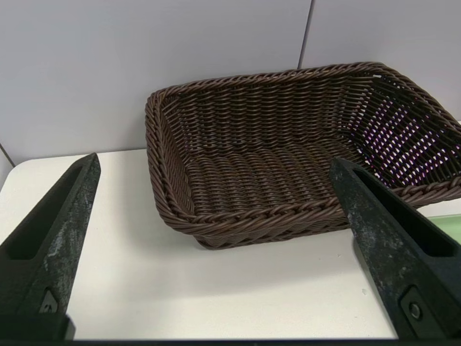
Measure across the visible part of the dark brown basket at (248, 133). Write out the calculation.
Actual size: about 18.9 cm
Opposite edges: (309, 68), (331, 230)
Size in the image = sqrt((331 - 309)^2 + (230 - 68)^2) = 163 px
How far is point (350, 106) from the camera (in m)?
0.393
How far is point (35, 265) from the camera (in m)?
0.072
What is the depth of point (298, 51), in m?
0.357
